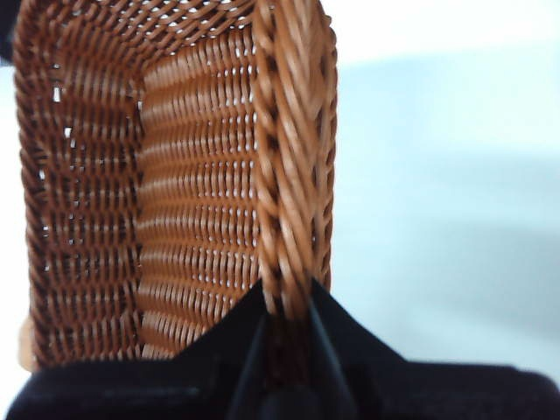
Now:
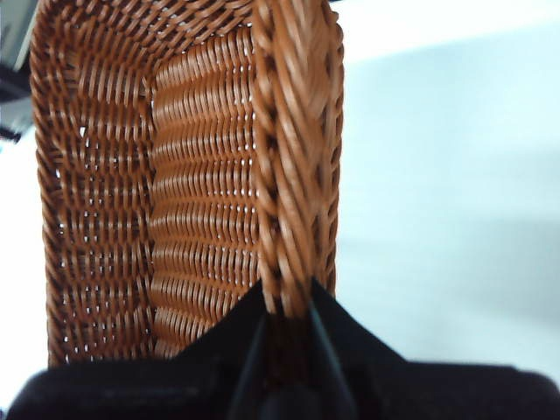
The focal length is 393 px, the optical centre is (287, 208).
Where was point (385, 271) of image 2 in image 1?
hidden
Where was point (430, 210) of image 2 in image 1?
[372, 181]
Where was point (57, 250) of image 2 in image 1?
moved
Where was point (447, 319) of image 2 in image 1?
[380, 282]
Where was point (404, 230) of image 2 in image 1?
[348, 199]
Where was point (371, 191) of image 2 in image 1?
hidden
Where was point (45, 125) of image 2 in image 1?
moved
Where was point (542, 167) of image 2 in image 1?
[475, 147]
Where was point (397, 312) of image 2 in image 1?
[336, 275]
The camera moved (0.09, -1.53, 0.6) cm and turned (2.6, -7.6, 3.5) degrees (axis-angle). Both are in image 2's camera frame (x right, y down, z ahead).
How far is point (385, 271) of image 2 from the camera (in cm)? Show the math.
In image 1: hidden, so can't triangulate
Depth ~ 32.3 cm
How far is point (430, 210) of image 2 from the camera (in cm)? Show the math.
In image 1: (372, 181)
Lens distortion: small
With the camera's turn undone = (372, 181) rotated by (-2.6, 7.6, -3.5) degrees = (427, 191)
Parallax in y = 191 - 210 = -19 px
Pixels from centre = 191 - 208 = -17 px
Depth = (focal length * move down - pixels from centre * move ahead) / parallax = (393 * (-1.53) - (-17) * 0.6) / (-19) = (-601.29 - (-10.2)) / (-19) = -591.09 / (-19) = 31.1 cm
